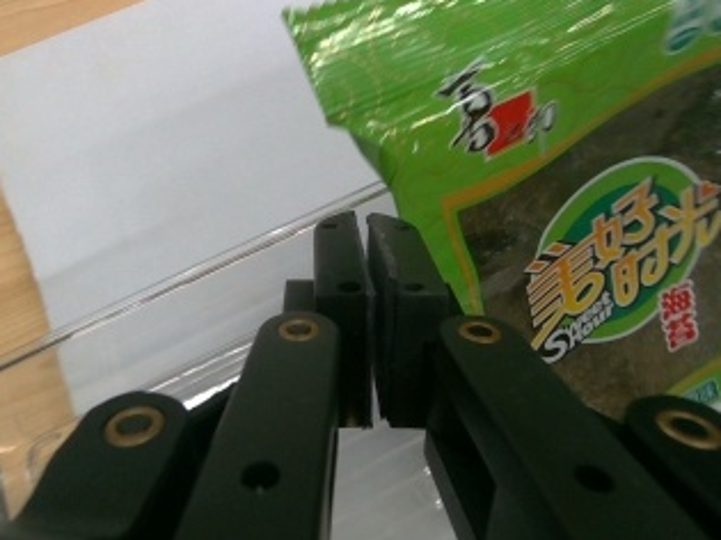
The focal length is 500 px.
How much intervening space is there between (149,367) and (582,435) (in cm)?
15.7

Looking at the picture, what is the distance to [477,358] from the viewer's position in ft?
0.239

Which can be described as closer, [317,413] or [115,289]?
[317,413]

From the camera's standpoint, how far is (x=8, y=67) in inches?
8.52

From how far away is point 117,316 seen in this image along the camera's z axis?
18.2 cm

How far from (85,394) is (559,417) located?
0.169 meters

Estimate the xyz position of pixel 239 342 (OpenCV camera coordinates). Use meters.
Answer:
(-0.045, 0.027, 0.181)

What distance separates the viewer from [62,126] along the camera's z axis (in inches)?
8.14

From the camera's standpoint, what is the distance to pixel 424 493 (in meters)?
0.169

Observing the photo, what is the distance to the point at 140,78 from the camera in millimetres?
215

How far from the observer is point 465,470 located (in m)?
0.077

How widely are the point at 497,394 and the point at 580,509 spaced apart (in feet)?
0.058

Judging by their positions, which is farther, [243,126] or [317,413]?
[243,126]

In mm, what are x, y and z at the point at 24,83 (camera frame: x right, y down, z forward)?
(-153, -85, 214)

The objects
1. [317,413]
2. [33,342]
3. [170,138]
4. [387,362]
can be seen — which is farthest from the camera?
[170,138]

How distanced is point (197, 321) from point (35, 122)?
12.0cm

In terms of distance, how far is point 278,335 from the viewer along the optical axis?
7.6 cm

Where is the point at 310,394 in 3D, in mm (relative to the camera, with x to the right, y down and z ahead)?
(-7, 16, 64)

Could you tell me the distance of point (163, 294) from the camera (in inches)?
7.30

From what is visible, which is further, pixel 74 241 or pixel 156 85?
pixel 156 85

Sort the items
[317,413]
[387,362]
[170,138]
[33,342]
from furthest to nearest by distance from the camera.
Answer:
[170,138], [33,342], [387,362], [317,413]

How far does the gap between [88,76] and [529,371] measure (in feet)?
0.753

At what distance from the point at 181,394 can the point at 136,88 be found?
13.6cm
